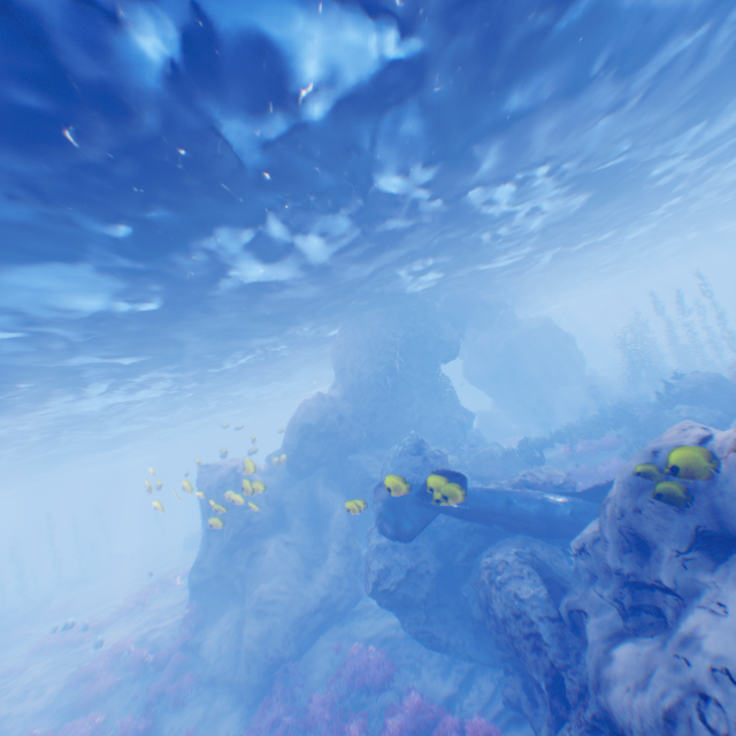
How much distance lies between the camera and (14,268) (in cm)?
923

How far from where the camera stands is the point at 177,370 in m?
22.1

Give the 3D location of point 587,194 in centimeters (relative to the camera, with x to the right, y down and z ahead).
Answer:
(1013, -800, 1702)

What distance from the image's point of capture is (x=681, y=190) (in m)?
21.0

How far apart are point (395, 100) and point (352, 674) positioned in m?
16.7

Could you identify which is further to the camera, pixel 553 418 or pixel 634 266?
pixel 634 266

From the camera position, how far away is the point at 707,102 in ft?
41.7

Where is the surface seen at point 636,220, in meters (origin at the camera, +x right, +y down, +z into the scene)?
(17.40, -9.57, 23.84)

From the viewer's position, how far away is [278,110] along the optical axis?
743cm

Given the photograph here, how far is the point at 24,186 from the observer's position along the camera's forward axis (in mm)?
7176

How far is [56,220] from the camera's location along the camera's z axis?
8.22m

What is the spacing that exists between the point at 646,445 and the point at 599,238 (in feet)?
75.4

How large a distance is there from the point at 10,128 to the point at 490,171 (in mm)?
12064

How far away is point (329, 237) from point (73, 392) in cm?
1692

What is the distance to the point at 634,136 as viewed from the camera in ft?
43.4

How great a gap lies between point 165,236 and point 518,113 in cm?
1010

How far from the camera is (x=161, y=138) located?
7.16 metres

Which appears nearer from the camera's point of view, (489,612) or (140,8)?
(140,8)

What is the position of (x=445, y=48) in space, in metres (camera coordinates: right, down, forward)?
(1.55, -6.37, 7.34)

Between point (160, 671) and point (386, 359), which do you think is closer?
point (160, 671)

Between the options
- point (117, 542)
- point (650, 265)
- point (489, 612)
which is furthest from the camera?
point (117, 542)

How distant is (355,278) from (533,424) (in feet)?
87.1

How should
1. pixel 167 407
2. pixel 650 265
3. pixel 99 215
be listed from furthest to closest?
pixel 650 265 > pixel 167 407 > pixel 99 215
